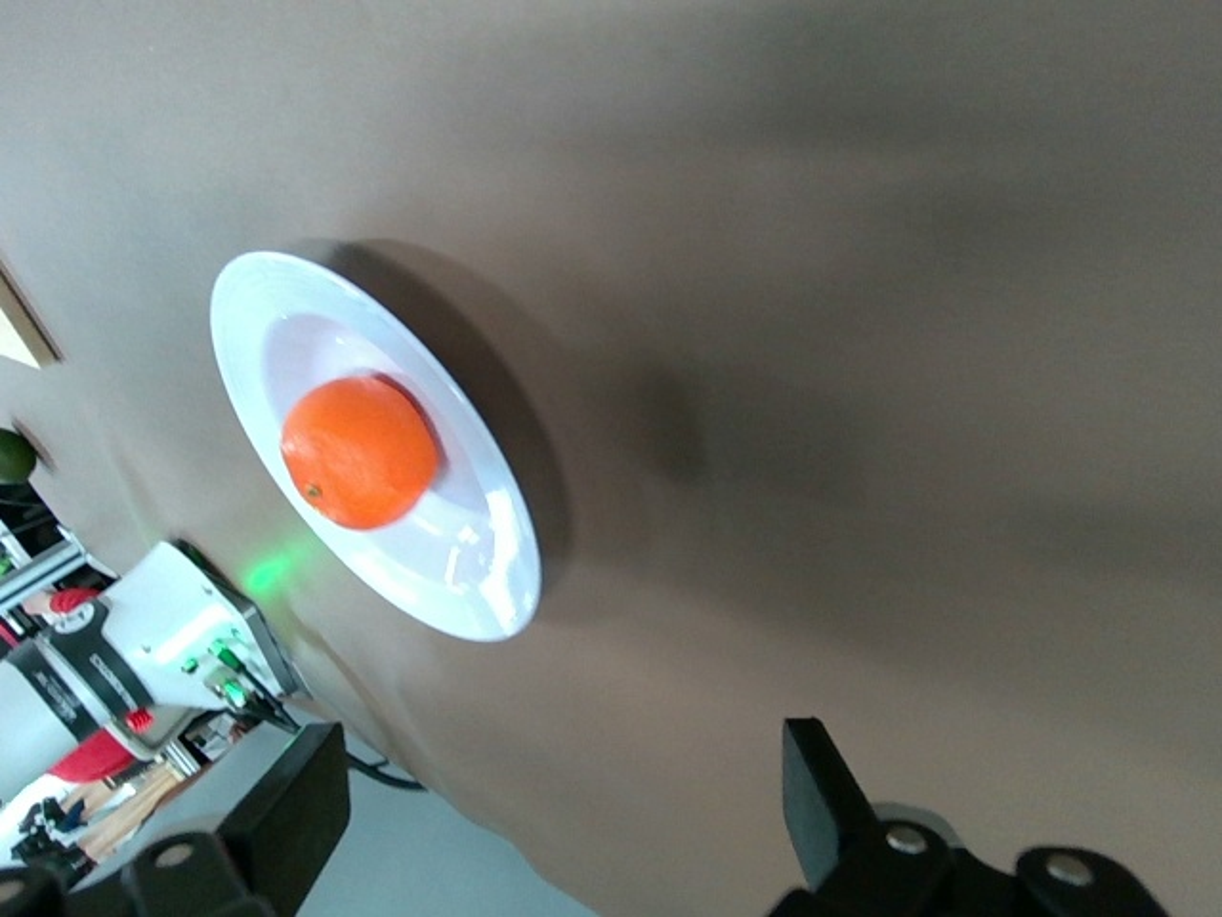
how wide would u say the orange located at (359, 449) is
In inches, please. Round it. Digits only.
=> 3
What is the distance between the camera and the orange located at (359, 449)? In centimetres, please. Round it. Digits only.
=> 33
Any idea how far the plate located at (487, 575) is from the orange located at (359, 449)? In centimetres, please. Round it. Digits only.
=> 9
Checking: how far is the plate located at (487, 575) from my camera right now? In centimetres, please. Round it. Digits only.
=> 37
